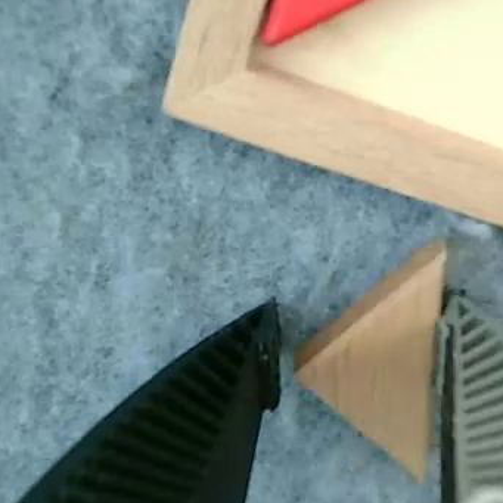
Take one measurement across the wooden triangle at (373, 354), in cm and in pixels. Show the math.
True span: about 2.3 cm
Edges: (302, 347), (434, 361)
Apparent span = sqrt((434 - 302)^2 + (361 - 347)^2) = 133 px
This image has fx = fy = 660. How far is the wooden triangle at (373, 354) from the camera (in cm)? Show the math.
Depth = focal length * true span / apparent span = 660 * 2.3 / 133 = 11.4 cm
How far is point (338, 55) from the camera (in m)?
0.097
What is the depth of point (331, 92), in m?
0.097
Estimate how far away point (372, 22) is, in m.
0.095
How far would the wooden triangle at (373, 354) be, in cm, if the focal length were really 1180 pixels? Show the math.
Depth = focal length * true span / apparent span = 1180 * 2.3 / 133 = 20.4 cm
